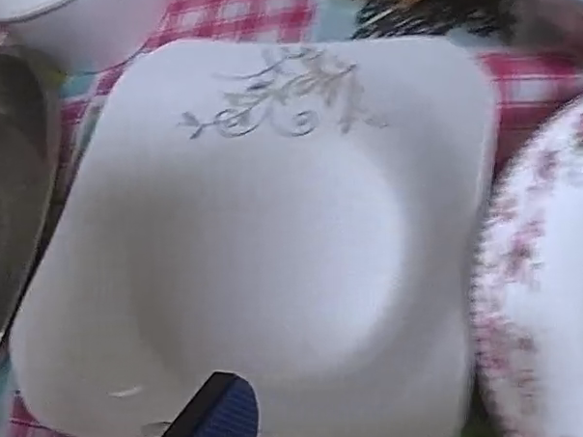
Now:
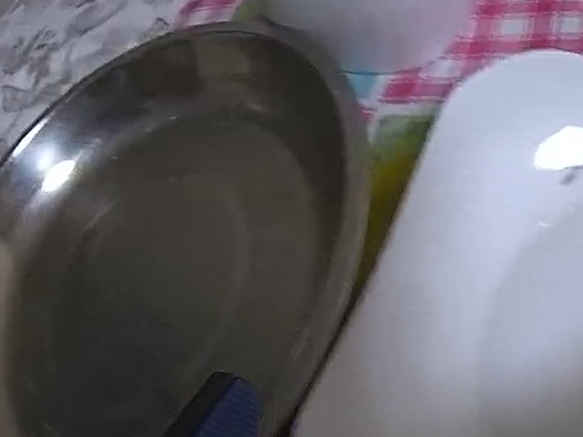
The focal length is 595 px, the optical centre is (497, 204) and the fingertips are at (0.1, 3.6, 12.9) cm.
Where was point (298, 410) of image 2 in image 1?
[8, 335]
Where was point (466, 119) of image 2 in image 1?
[121, 104]
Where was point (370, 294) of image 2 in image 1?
[51, 247]
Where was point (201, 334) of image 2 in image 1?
out of view
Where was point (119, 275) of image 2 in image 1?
out of view
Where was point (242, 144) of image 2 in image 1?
[3, 144]
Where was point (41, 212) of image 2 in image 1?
out of view
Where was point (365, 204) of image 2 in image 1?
[55, 182]
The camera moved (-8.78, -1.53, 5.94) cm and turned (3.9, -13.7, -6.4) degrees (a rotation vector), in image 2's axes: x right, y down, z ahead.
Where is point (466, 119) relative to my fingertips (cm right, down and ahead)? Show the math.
Same point in image 1: (121, 104)
Lens distortion: too large to triangulate
Depth ≈ 18.5 cm
Right of the camera = (x − centre x) × depth ÷ focal length = (466 − 497) × 18.5 ÷ 595 = -1.0 cm
Down from the camera = (y − centre y) × depth ÷ focal length = (119 − 204) × 18.5 ÷ 595 = -2.6 cm
From the fingertips = (right, down, depth) − fingertips = (-1.0, -2.6, 18.5) − (0.1, 3.6, 12.9) = (-1.1, -6.2, 5.6) cm
Between the fingers? no
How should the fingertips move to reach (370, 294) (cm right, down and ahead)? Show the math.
Same point in image 1: (51, 247)
Lens distortion: too large to triangulate
Depth ≈ 15.6 cm
Right of the camera = (x − centre x) × depth ÷ focal length = (370 − 497) × 15.6 ÷ 595 = -3.3 cm
Down from the camera = (y − centre y) × depth ÷ focal length = (294 − 204) × 15.6 ÷ 595 = 2.4 cm
From the fingertips = (right, down, depth) − fingertips = (-3.3, 2.4, 15.6) − (0.1, 3.6, 12.9) = (-3.4, -1.2, 2.7) cm
Between the fingers? no
